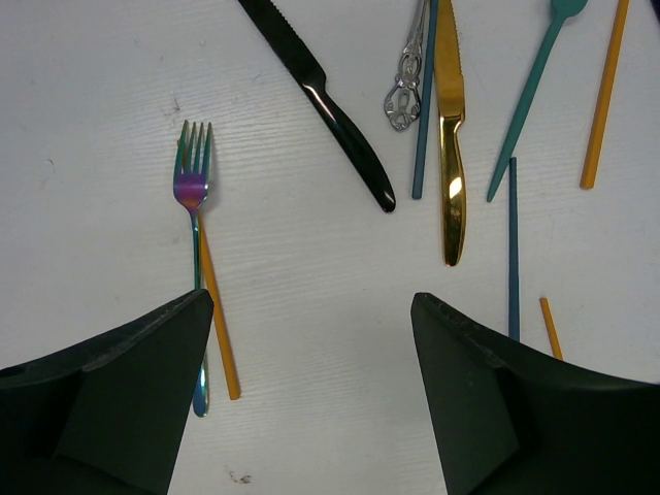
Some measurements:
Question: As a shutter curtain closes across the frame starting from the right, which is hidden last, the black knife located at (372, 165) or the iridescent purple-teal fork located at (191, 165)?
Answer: the iridescent purple-teal fork

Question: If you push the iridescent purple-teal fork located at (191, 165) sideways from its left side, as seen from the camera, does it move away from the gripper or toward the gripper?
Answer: toward the gripper

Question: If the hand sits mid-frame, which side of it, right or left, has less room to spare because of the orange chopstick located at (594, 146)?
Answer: right

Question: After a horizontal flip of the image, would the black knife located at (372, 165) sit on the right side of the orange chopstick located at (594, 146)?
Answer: yes

